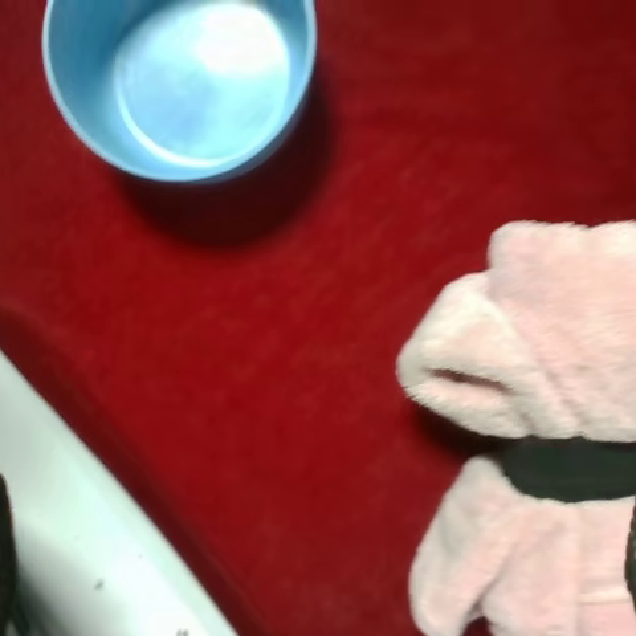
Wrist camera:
The sideways correction needed to align the end effector with the bowl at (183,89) is 4.6 cm to the left.
In the pointing direction, the distance still to close between the jaws and the bowl is 30.1 cm.
Seen from the wrist camera, the bowl sits off the gripper axis vertically, at 2.6 cm up.
